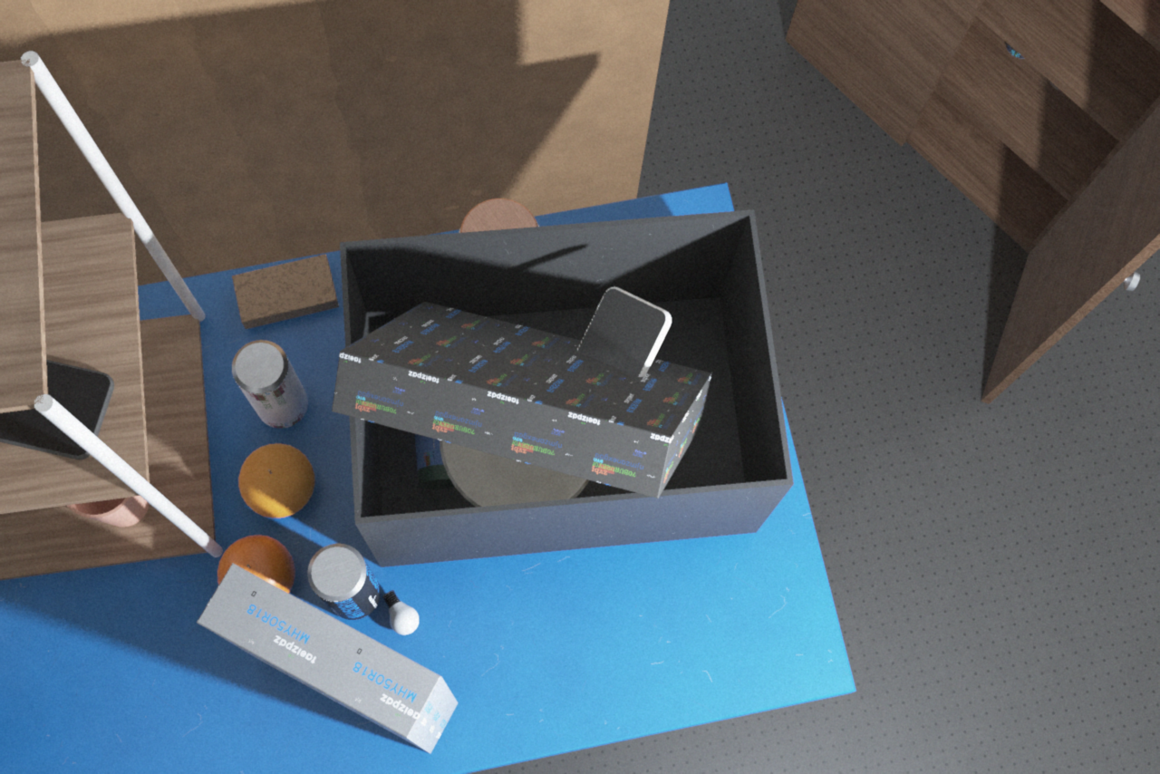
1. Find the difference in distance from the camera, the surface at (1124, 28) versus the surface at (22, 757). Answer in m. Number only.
0.74
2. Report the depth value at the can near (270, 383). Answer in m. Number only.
1.35
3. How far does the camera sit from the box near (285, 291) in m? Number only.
1.50
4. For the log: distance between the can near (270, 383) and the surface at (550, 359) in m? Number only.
0.28
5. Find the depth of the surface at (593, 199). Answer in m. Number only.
2.28
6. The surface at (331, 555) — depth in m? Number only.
1.31
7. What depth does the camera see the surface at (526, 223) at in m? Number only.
1.45
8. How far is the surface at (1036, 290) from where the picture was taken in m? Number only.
2.29
